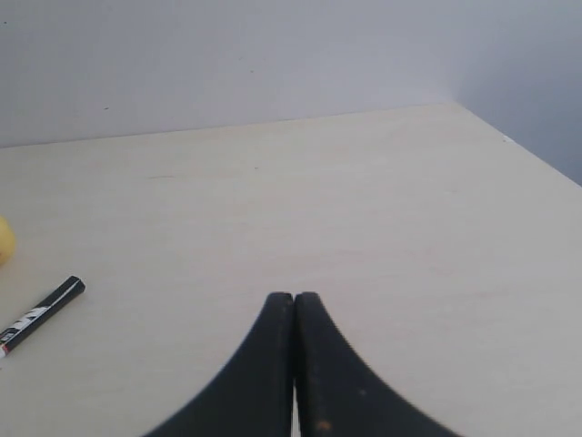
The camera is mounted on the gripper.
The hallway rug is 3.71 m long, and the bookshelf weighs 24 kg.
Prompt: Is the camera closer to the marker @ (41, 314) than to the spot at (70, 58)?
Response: Yes

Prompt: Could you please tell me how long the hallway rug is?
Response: 3.71 m

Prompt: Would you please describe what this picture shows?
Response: A mostly bare, pale wood-toned tabletop is seen with a few items near its left side, a plain light wall behind it and dark gripper fingers at the bottom.

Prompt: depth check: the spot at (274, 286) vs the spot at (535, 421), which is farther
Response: The spot at (274, 286).

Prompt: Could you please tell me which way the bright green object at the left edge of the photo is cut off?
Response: The object cut off by the left edge is yellow, not green.

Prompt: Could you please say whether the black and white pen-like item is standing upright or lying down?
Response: It is lying down on the table.

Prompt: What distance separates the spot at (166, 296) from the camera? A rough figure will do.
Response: Around 372mm.

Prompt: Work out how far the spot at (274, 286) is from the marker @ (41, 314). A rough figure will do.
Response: About 179mm apart.

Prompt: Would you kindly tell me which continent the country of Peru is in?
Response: Peru is in South America.

